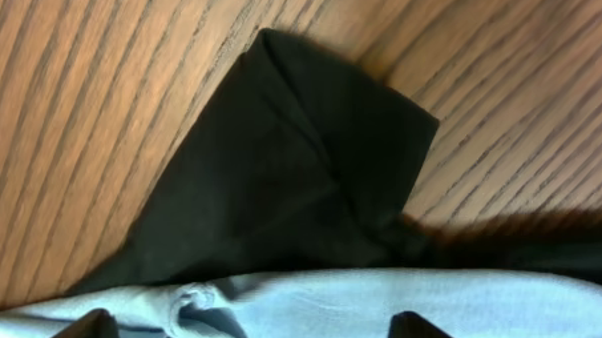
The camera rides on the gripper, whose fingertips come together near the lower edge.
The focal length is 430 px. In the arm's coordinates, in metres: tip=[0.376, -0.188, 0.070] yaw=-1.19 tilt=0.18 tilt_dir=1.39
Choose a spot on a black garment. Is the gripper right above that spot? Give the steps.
Black garment: at (279, 194)
Spot straight below the gripper: (282, 203)
Gap right in the image ≈ -0.002 m
Gap up in the image ≈ 0.003 m
Image right, in the arm's axes = (cos(yaw), sin(yaw)) = (cos(-1.19), sin(-1.19)) = (0.372, -0.928)
Image up, in the arm's axes = (-sin(yaw), cos(yaw)) = (0.928, 0.372)
Move = gap right × image right + gap up × image up = -0.002 × (0.372, -0.928) + 0.003 × (0.928, 0.372) = (0.002, 0.003) m
Target = tip + move = (0.376, -0.188) + (0.002, 0.003) = (0.378, -0.185) m
Distance to move = √(0.002² + 0.003²) = 0.004 m
Lined up (within 0.02 m)? 0.004 < 0.02, so yes
